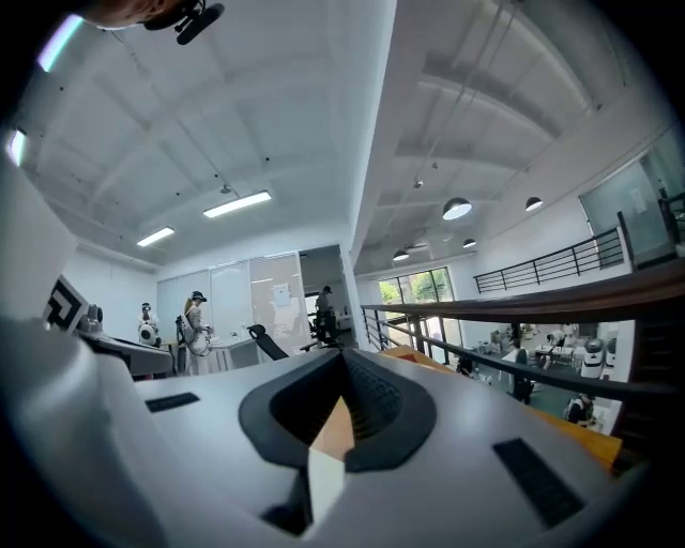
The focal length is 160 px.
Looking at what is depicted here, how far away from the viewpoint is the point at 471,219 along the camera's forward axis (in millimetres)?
5090

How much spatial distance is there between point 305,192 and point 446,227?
513.6 cm

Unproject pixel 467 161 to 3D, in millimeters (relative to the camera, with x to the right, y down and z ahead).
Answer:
(2794, -2448, 2660)

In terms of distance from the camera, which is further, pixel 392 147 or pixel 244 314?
pixel 244 314

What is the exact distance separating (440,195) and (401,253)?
204.2 centimetres

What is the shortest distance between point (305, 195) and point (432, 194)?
10.842 ft

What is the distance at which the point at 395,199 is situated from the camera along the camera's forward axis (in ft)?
12.70

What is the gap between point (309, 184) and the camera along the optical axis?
120.43 inches

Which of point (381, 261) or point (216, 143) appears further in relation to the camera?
point (381, 261)

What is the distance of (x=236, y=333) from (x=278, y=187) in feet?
9.65

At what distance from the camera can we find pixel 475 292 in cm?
560.9

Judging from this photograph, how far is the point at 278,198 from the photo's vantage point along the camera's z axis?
3.22 m

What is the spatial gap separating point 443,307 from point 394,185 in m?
3.50

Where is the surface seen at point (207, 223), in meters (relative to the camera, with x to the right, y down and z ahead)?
(-3.279, -1.134, 3.138)

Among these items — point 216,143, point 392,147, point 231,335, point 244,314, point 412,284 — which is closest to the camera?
point 392,147

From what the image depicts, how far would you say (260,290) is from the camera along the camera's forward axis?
305.3 cm

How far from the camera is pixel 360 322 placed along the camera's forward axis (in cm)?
299.3

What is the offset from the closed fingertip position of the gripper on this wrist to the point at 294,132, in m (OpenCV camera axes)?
(-0.735, -2.196, 1.889)

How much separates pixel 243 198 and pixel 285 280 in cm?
170.0

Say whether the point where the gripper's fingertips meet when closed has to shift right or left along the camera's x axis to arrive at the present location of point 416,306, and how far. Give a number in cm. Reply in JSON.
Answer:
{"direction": "right", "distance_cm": 49.3}

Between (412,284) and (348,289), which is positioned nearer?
(348,289)

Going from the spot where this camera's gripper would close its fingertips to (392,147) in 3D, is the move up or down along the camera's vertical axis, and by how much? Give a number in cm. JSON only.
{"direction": "up", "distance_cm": 99.3}

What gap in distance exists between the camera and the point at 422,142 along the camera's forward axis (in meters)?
2.36

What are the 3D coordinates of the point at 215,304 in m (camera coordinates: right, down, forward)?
(-2.747, 0.748, 2.917)

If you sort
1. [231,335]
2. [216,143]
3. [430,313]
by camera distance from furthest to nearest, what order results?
[231,335]
[216,143]
[430,313]

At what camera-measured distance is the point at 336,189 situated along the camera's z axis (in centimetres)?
335.3

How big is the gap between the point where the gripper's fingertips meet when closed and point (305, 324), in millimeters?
3110
